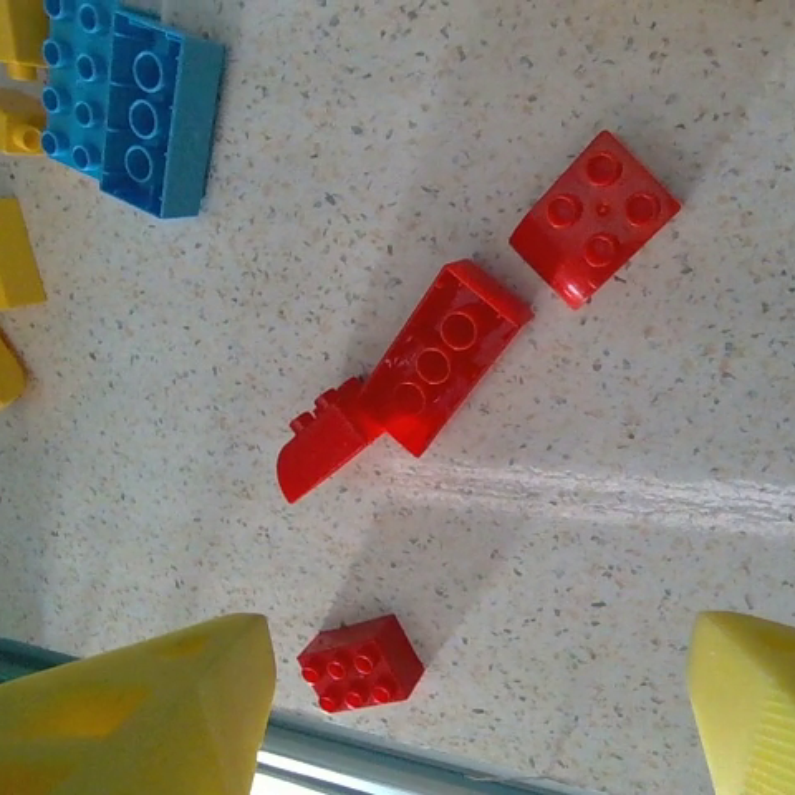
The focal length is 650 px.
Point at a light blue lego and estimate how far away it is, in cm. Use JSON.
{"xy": [166, 73], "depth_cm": 22.3}
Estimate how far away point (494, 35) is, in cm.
20.2
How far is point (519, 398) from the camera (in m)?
0.24
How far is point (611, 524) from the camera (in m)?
0.24
